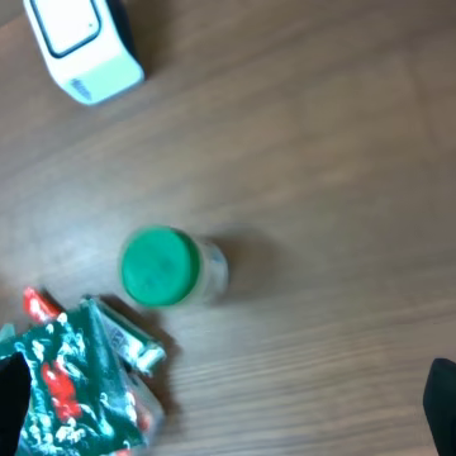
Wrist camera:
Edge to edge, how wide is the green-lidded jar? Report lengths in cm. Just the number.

5.9

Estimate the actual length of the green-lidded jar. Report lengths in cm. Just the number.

9.7

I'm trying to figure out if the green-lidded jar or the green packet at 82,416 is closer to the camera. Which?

green-lidded jar

